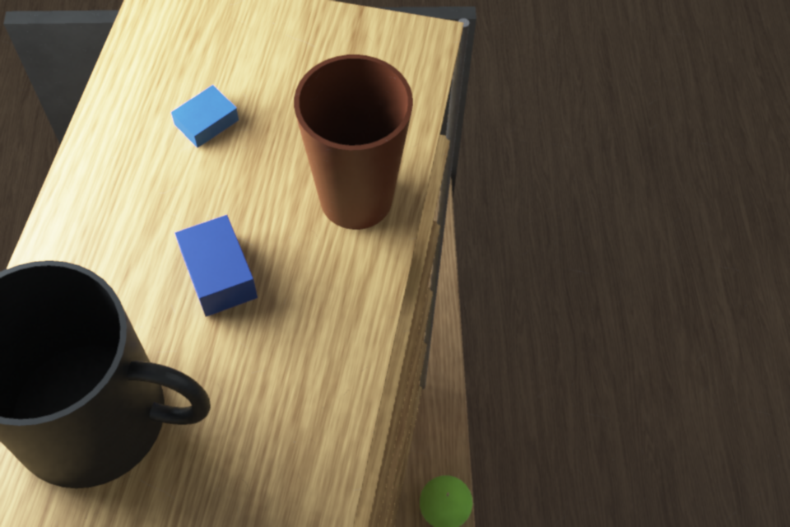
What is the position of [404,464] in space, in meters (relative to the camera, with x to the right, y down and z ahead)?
(0.012, 0.259, 1.305)

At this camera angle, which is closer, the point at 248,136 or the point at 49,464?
the point at 49,464

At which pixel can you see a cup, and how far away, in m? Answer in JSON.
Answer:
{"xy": [354, 117], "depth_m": 0.630}

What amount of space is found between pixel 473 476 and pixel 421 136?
168.7 centimetres

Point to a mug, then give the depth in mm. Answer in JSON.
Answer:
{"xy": [66, 365], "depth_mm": 601}

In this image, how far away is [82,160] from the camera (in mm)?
676

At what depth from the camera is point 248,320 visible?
622 mm

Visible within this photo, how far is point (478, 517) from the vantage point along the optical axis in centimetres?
222.8

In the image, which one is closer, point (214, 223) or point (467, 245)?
point (214, 223)

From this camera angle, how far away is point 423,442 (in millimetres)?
1327

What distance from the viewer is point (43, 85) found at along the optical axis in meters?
1.332

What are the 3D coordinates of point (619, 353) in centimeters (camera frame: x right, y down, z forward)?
(53.5, 21.5, 242.2)

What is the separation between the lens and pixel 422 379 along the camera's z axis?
4.369ft

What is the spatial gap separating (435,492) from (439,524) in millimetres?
40

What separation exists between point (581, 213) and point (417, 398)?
1.372 meters

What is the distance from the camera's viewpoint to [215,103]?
0.683m

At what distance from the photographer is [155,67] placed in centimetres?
71.4

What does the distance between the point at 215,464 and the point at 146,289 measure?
123 mm

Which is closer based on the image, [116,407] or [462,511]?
[116,407]
